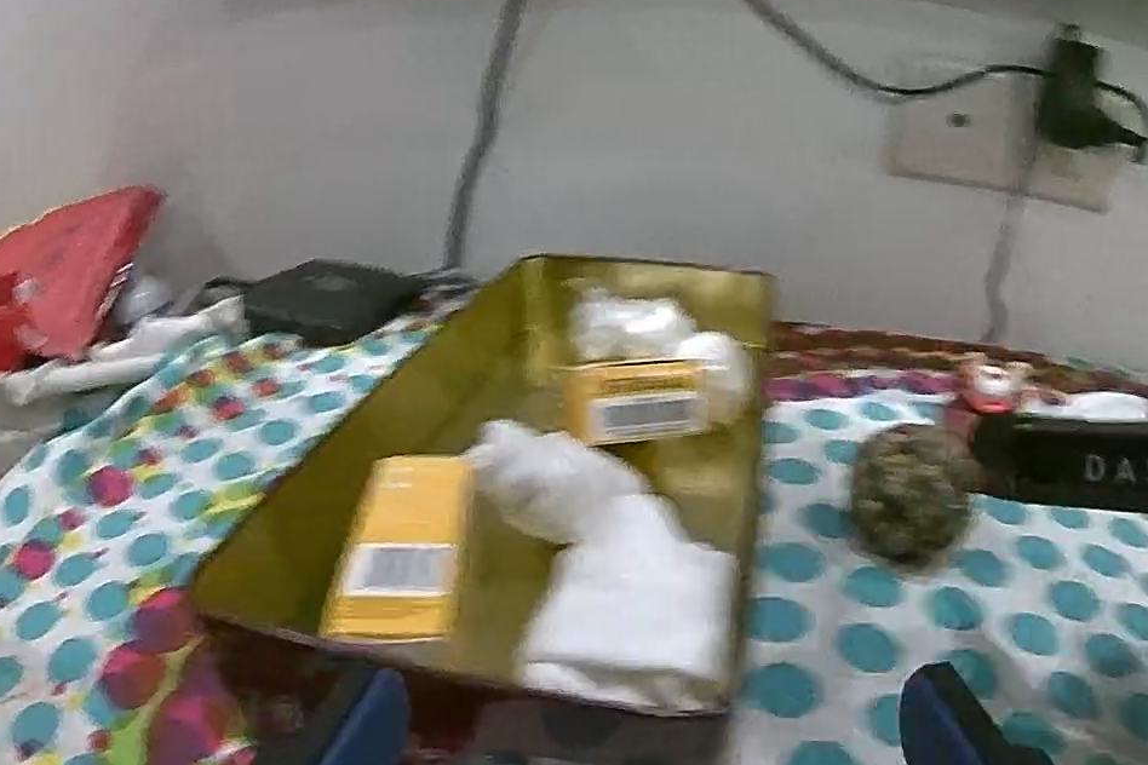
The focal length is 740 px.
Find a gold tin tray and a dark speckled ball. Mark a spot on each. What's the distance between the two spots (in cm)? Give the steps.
Gold tin tray: at (434, 375), depth ~ 34.3 cm
Dark speckled ball: at (910, 494), depth ~ 27.3 cm
Offset in the image plane ~ 21.0 cm
Depth offset = 34.3 - 27.3 = 7.0 cm
Distance = sqrt(offset in the image plane**2 + depth offset**2) = sqrt(21.0**2 + 7.0**2) = 22.1 cm
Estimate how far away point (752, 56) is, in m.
0.44
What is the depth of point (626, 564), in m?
0.19
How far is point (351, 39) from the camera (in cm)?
45.7
